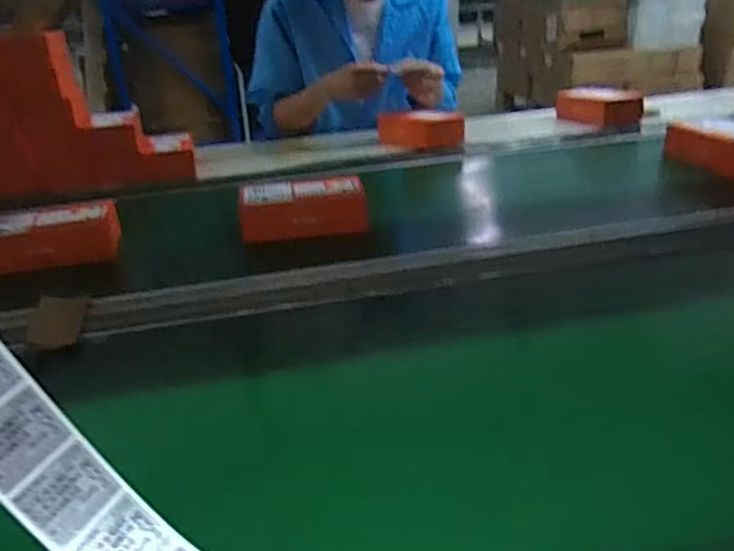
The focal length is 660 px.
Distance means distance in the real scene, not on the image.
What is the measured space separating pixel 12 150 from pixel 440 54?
3.215 ft

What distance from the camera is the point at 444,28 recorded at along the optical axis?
157.7cm

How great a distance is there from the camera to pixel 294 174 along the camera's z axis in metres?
1.35

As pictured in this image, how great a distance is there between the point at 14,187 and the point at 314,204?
2.288 ft

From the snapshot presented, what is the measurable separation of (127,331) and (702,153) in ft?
3.27

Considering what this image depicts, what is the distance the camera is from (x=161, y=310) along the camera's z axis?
0.79m

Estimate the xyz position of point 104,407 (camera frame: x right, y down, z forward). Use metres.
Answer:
(-0.307, 0.154, 0.750)

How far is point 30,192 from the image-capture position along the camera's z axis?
1.28m

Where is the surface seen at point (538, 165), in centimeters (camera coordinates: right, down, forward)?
(39.7, -25.5, 155.6)

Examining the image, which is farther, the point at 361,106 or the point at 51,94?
the point at 361,106

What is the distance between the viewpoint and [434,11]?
5.109 feet

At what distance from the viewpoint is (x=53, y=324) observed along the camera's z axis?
0.73 metres

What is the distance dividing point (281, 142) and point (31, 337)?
0.92 m

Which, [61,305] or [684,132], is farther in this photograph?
[684,132]

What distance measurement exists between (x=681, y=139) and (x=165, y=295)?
0.93 meters

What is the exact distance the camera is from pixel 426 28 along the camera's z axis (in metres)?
1.56

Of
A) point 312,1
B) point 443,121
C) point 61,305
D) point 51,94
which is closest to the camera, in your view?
point 61,305

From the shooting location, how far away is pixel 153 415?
767 mm

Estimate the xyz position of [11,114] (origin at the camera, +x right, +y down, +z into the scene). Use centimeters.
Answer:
(-66.8, -30.3, 119.7)

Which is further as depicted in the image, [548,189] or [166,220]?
[548,189]

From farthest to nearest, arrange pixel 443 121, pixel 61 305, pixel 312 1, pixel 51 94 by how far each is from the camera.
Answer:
pixel 312 1 > pixel 443 121 > pixel 51 94 > pixel 61 305

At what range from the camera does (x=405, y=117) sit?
1367mm

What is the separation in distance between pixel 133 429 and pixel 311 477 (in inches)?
8.68
